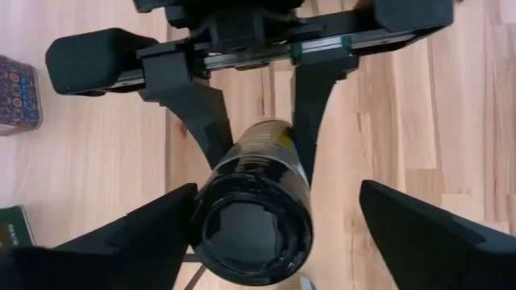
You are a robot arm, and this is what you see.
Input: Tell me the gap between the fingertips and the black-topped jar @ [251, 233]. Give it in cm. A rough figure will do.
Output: 3 cm
